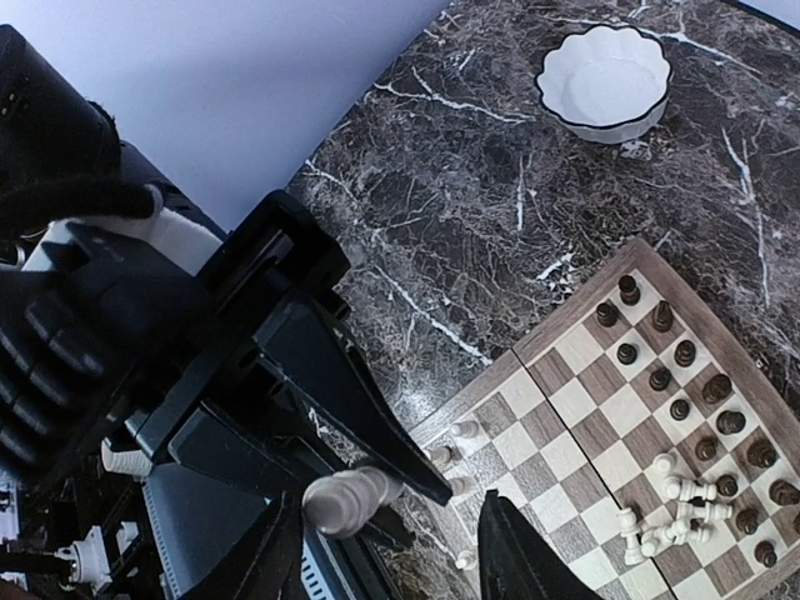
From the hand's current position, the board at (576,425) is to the right.
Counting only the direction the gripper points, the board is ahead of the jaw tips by 0.166 m.
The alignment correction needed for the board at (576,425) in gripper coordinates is 0.143 m to the right and 0.127 m down.
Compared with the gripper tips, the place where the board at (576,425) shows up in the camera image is higher.
